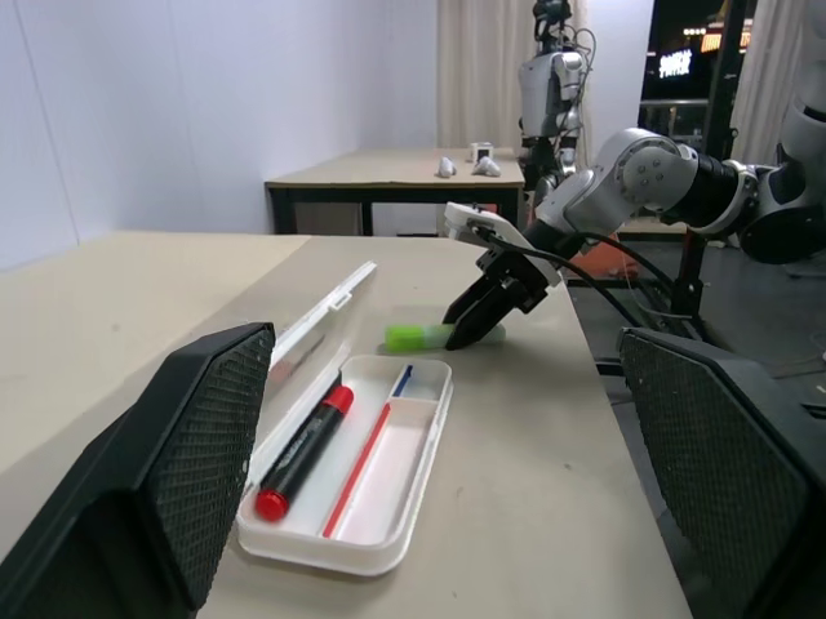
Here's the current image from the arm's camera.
The distance between the camera and the case comes out to 25 centimetres.
Measured across, the marker at x=282, y=482 comes to 2 centimetres.
